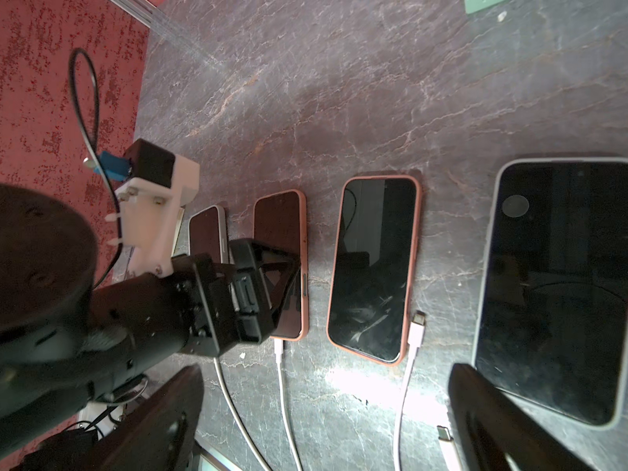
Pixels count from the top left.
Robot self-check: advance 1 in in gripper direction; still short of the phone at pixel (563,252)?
yes
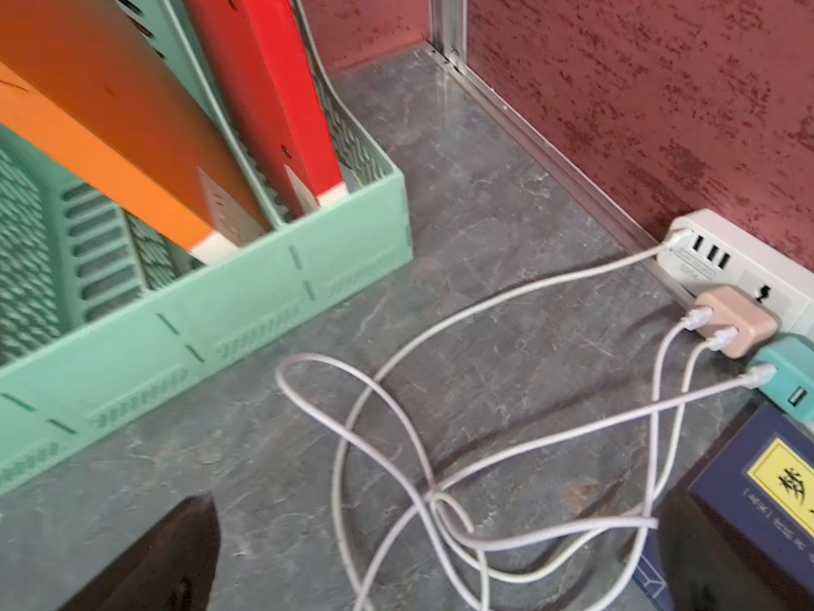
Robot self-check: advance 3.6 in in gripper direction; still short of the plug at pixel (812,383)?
yes
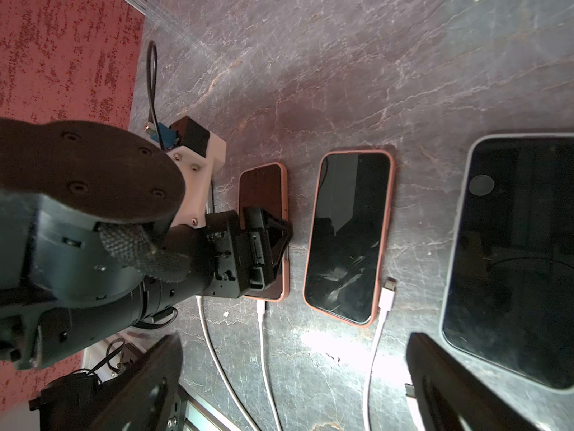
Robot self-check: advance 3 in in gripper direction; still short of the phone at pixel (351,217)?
yes
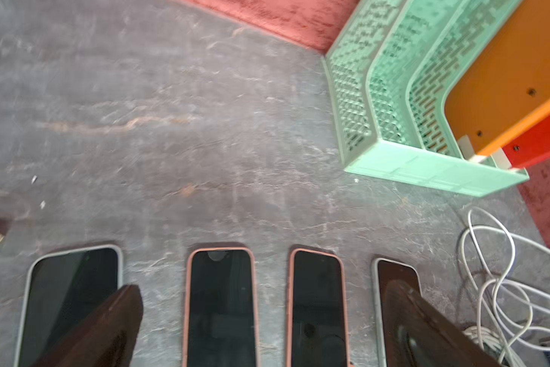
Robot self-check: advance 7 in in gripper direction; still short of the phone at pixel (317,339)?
no
